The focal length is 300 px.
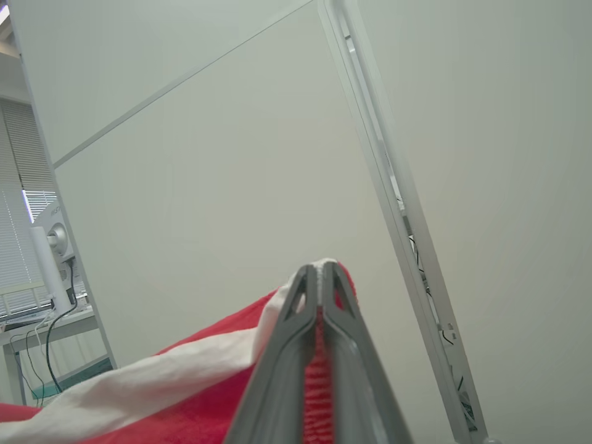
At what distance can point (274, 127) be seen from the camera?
66.3cm

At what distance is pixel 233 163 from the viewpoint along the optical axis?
28.24 inches

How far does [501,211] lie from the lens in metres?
0.510

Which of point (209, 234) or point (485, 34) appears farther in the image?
point (209, 234)

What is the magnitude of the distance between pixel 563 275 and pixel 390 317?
1.034ft

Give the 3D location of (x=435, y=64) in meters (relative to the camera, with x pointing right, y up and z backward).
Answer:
(0.251, 0.284, -0.526)

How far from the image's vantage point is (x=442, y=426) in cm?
60.0

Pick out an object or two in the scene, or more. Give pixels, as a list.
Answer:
- monitor (49, 246)
- garment (169, 394)

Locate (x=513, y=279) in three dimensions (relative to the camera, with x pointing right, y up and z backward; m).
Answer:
(0.390, -0.104, -0.515)

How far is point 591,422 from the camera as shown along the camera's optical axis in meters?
0.484

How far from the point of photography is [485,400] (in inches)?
22.30

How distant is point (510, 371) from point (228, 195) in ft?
2.266

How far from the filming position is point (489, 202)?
1.693 ft

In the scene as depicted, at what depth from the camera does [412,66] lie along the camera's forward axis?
54.4 centimetres

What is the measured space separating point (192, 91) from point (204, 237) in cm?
35.2

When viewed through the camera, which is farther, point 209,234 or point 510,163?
point 209,234

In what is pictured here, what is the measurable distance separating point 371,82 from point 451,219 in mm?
303
